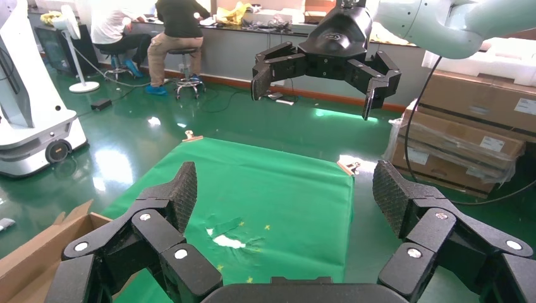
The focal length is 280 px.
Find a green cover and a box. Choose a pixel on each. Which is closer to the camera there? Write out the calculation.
Green cover: at (276, 195), depth ≈ 73.7 cm
Box: at (488, 103), depth ≈ 150.9 cm
Compare the depths: 73.7 < 150.9
Answer: green cover
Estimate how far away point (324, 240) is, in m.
0.620
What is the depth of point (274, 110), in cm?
305.6
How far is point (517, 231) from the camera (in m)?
1.615
